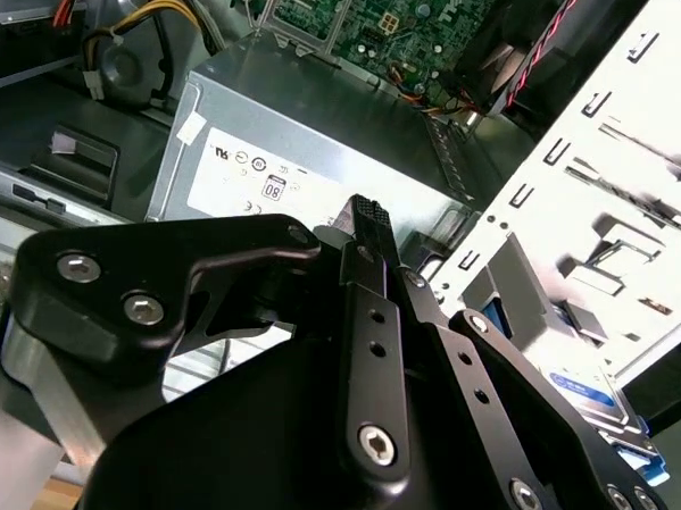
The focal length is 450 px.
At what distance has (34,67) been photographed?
273 millimetres

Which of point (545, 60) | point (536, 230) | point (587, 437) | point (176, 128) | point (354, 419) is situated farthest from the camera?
point (536, 230)

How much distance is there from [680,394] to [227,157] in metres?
1.99

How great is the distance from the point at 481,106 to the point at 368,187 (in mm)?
62

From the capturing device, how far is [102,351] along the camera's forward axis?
0.217 feet

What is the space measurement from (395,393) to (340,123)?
0.17m

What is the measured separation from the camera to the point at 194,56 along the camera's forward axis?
1.051 ft

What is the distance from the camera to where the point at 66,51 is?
296mm

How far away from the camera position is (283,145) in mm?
199

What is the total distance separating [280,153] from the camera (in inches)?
7.91

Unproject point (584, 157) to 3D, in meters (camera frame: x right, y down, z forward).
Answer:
(0.191, -0.077, 0.350)

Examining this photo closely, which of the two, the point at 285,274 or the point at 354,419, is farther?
the point at 285,274

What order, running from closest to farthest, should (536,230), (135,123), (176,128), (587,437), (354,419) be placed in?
1. (354,419)
2. (587,437)
3. (176,128)
4. (135,123)
5. (536,230)

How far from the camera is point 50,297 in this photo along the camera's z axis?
0.07 meters

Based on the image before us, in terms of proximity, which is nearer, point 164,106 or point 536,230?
point 164,106

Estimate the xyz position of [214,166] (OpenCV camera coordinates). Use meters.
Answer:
(-0.058, -0.041, 0.205)

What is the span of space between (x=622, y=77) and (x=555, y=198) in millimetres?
221

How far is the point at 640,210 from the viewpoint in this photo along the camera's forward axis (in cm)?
36.8

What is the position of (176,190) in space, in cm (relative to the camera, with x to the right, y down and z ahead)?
(-7.8, -3.1, 21.2)

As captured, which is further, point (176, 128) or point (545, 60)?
point (176, 128)

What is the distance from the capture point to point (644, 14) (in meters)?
0.15

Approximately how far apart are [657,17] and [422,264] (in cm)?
12.7

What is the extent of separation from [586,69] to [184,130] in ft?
0.54
